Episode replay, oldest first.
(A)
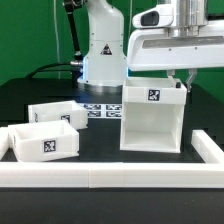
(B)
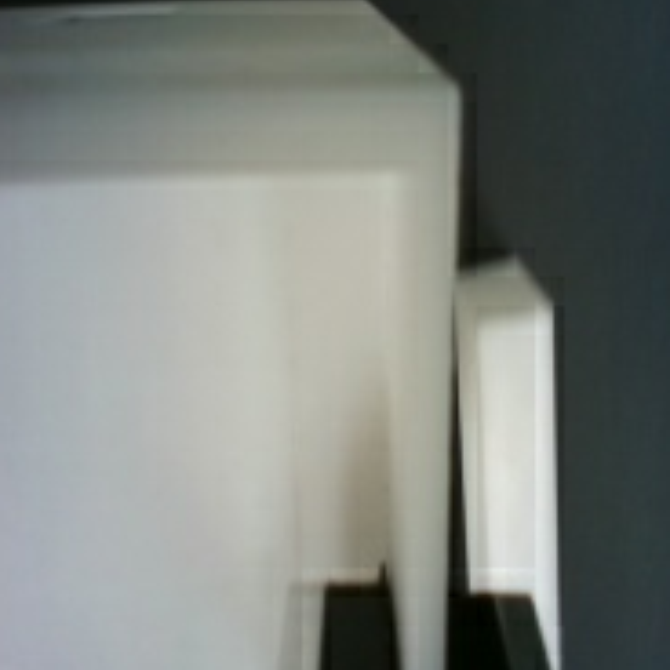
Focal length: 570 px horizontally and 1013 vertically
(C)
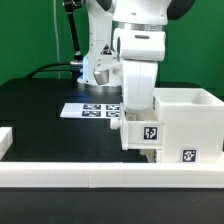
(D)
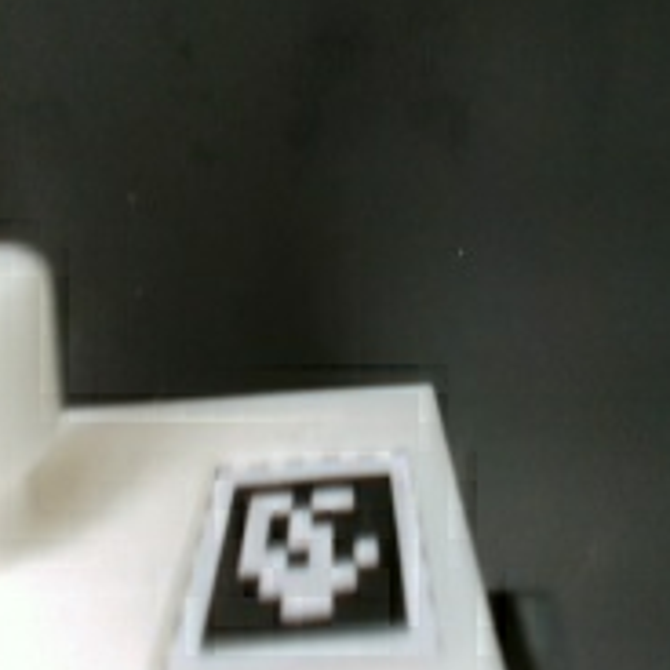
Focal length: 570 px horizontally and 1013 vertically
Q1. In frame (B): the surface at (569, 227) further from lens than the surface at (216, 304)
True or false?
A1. True.

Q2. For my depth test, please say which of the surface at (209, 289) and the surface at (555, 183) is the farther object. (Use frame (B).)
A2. The surface at (555, 183).

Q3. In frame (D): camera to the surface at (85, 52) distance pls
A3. ~12.9 cm.

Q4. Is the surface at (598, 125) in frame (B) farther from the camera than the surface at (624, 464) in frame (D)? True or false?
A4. True.

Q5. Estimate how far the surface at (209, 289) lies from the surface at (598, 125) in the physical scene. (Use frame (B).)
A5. ~12.1 cm.

